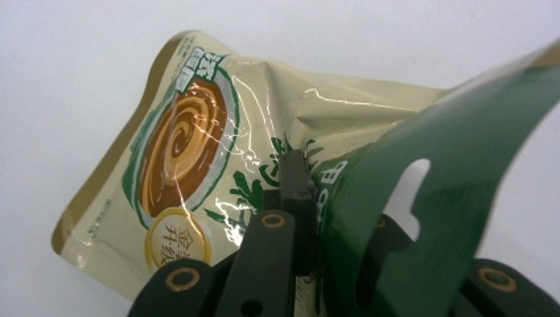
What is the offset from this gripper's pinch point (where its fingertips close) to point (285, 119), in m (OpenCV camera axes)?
(-0.006, -0.022, 0.000)

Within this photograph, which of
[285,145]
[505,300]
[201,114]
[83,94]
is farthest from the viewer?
[83,94]

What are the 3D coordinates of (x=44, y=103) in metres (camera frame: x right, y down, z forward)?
(-0.127, -0.030, 0.154)

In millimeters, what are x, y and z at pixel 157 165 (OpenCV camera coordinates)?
(-53, 3, 124)

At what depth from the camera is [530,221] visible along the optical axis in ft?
0.393

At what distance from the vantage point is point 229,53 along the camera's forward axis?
14.7 centimetres

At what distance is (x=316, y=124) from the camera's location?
0.110 m

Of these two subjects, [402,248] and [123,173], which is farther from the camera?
[123,173]

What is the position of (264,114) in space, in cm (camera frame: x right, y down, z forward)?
(-0.6, -1.6, 10.8)

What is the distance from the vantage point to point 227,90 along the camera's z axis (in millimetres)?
118

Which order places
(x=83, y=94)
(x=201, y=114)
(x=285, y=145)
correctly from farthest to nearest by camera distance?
(x=83, y=94), (x=201, y=114), (x=285, y=145)

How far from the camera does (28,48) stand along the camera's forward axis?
0.168 m

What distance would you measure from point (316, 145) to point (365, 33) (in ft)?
0.277

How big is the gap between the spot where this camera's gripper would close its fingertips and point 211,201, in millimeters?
38

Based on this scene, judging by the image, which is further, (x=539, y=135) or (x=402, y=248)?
(x=539, y=135)

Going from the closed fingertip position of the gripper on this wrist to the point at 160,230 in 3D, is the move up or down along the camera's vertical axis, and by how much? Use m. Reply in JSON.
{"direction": "down", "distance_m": 0.023}

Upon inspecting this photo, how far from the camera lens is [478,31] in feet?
0.493

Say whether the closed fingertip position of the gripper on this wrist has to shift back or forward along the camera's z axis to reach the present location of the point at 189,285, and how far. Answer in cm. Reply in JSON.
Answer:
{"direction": "back", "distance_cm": 5.7}

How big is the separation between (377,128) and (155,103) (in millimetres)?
102

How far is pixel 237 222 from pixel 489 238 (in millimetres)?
105

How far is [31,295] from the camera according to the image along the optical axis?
12.3 centimetres

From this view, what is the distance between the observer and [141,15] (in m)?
0.171

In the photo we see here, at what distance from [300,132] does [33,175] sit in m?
0.134

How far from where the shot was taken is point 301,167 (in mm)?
94

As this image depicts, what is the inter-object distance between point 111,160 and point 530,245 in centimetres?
18.4

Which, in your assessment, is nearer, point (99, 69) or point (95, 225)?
point (95, 225)

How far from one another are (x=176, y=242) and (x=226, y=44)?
0.108 meters
